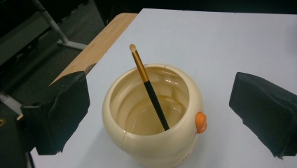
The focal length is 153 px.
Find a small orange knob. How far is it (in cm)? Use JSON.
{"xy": [200, 122], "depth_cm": 13.1}
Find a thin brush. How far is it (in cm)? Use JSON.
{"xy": [148, 86], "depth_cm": 16.9}
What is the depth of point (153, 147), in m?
0.126
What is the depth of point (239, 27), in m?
0.331
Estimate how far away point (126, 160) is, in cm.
21.1
